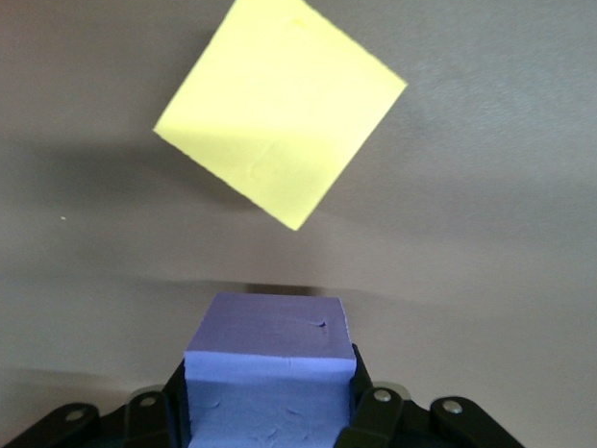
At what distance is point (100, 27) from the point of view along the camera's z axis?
172 mm

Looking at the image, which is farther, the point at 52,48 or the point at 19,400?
the point at 19,400

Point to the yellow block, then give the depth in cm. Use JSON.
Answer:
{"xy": [278, 103], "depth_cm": 12.1}

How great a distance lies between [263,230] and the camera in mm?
192

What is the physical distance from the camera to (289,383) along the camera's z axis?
12.4 centimetres

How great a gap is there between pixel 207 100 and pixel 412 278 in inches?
5.43

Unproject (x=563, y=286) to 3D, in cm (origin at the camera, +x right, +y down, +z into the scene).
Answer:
(14.3, 3.4, 19.8)

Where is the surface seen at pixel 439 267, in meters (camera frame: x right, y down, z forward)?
(0.075, 0.023, 0.197)

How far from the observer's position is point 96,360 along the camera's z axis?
8.36 inches

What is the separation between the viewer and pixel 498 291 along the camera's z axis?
19.9 cm

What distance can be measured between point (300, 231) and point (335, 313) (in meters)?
0.050

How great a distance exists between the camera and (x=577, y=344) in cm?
20.5

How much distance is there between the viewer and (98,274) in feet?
0.656

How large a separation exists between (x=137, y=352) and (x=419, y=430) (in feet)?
0.543

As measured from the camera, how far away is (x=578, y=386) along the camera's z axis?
21.1cm

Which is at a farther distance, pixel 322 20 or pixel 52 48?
pixel 52 48

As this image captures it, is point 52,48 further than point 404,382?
No

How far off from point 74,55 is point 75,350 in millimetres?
158
